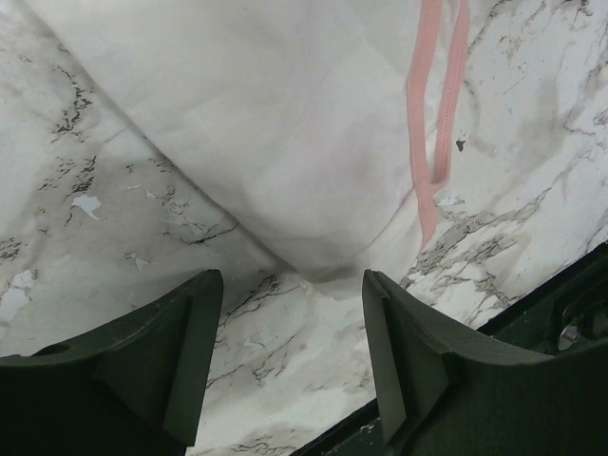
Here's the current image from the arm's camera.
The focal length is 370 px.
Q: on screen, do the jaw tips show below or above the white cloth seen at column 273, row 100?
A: Below
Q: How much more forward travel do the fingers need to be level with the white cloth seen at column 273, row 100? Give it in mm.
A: 35 mm
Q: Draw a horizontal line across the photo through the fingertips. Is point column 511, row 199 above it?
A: Yes
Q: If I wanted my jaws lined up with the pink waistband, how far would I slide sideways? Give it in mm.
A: 65 mm to the right
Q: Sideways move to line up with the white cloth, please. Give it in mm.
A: 5 mm to the left
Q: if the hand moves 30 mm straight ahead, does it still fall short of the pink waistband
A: Yes
